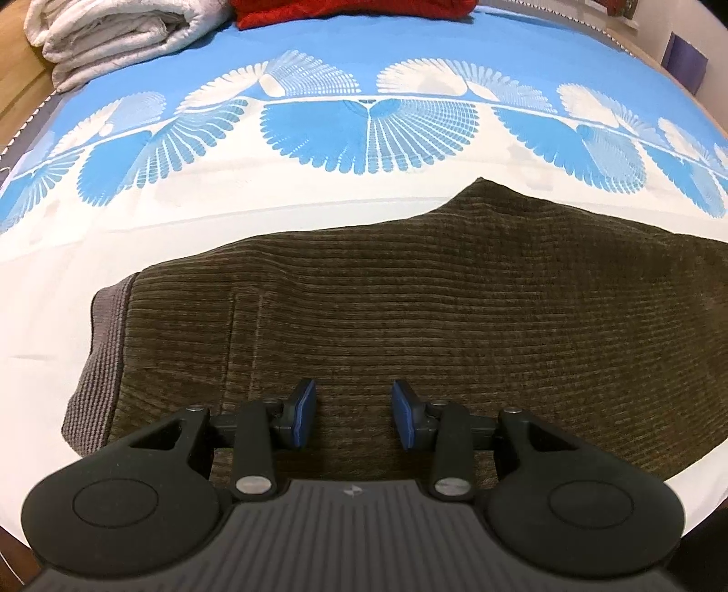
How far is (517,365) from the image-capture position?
20.5cm

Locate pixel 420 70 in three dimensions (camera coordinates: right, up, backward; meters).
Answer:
(0.099, 0.360, -0.422)

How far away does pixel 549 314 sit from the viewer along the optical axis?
21.8cm

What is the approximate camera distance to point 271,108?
37.0 cm

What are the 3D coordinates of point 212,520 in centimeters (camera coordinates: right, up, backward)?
(-2.6, -3.8, -4.8)

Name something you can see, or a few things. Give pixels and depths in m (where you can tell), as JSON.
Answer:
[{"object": "red cloth", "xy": [355, 9]}, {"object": "grey ribbed waistband", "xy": [98, 364], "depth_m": 0.165}, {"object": "folded white blanket", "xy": [113, 32]}, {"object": "bed sheet", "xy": [136, 254], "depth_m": 0.272}]

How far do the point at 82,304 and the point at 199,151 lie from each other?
8.43 inches

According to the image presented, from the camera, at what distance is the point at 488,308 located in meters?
0.22

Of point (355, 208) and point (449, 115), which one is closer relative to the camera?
point (355, 208)

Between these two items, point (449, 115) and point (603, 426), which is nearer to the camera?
point (603, 426)

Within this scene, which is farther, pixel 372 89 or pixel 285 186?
pixel 372 89

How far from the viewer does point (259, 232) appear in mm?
278

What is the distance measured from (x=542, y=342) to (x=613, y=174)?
0.31m

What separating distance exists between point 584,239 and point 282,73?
46.3cm

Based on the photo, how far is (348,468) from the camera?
173 millimetres

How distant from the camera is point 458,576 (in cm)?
3.7

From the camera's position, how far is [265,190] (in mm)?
302

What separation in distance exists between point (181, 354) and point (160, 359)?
0.01 metres
